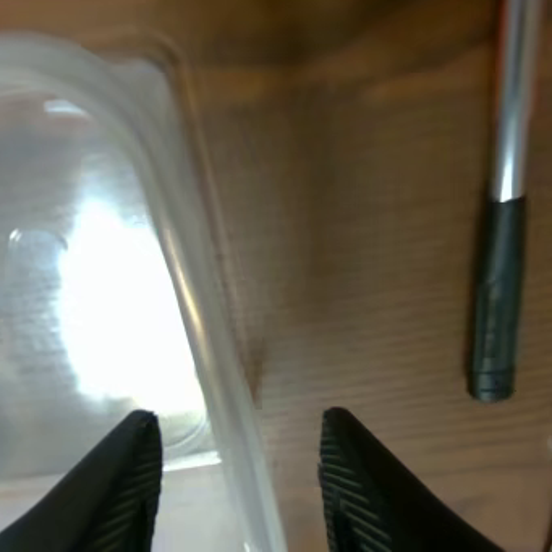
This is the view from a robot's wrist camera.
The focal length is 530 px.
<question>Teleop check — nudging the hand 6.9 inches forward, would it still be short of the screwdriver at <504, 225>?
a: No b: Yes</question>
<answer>a</answer>
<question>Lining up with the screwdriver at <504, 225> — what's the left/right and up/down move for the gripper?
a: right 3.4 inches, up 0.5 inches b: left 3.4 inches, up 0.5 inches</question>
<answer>a</answer>
